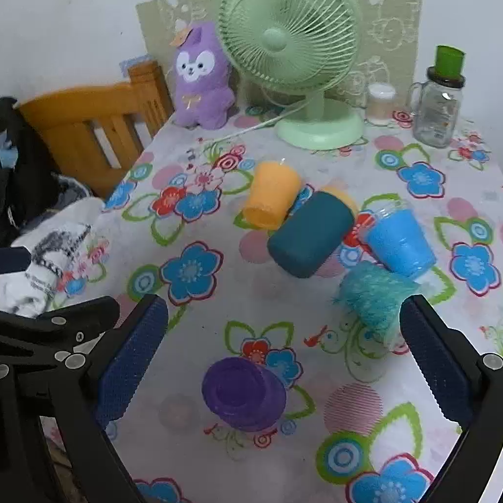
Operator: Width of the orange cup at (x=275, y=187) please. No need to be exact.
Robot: 2 inches.
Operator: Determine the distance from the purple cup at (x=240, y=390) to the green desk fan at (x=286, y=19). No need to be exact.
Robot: 16 inches.
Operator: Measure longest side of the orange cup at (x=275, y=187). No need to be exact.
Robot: 4 inches.
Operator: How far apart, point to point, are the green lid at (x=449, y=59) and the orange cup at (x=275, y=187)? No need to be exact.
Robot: 14 inches.
